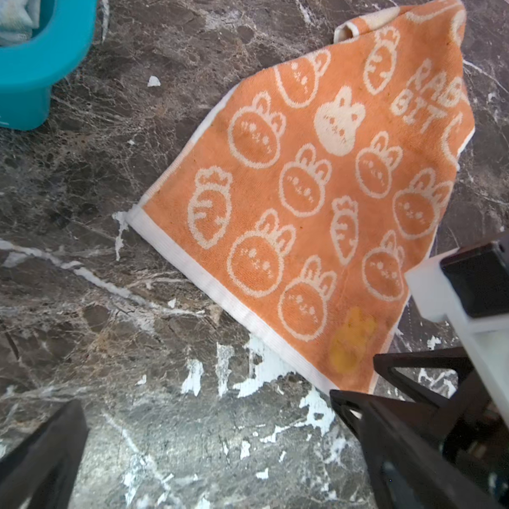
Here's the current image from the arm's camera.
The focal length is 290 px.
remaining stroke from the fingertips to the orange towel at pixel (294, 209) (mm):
183
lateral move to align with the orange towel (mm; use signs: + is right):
+70
